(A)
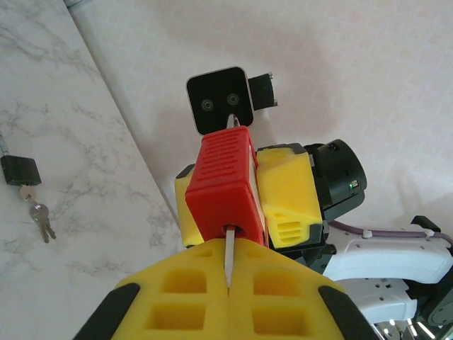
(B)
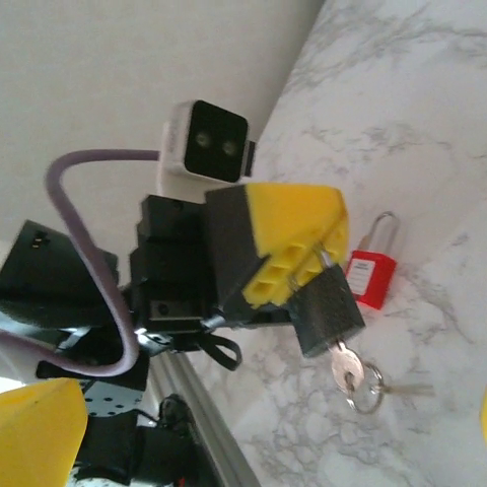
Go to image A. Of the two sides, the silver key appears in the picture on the left.
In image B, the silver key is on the right.
